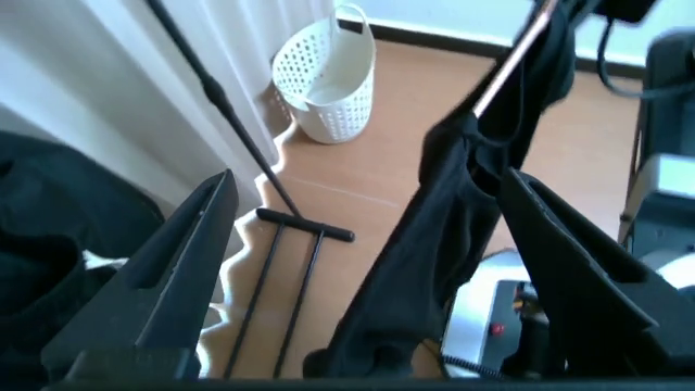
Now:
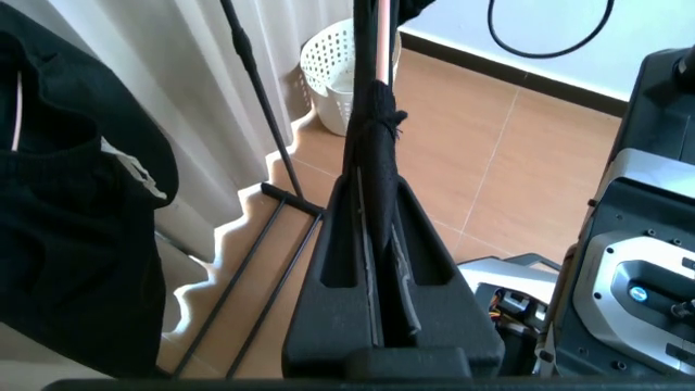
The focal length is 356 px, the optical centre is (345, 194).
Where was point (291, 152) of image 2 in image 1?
[278, 170]
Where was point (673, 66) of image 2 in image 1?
[686, 54]
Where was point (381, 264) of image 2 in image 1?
on the gripper
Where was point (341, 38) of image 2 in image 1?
[310, 44]
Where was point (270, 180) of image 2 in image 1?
[265, 204]
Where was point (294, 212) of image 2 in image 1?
[296, 233]
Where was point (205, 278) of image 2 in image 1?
[219, 320]
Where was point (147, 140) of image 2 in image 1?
[132, 214]
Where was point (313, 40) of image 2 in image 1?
[282, 52]
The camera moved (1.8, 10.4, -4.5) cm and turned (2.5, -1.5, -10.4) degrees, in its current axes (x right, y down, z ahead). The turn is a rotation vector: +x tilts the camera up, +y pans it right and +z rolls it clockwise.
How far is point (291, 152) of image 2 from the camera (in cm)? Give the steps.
Match in image 1: (278, 170)
Lens distortion: small
With the camera's turn undone = (278, 170) rotated by (-2.5, 1.5, 10.4) degrees = (292, 175)
Disparity in y = 175 − 152 = 23 px
Pixels from centre = 175 − 194 = -19 px
Depth = (focal length × move down − pixels from centre × move ahead) / disparity = (356 × 10.4 − (-19) × (-4.5)) / 23 = (3702.4 − 85.5) / 23 = 3616.9 / 23 = 157.3 cm
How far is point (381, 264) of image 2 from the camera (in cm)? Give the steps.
Match in image 1: it moves with the camera, so can't triangulate
Depth by eye ≈ 9.4 cm
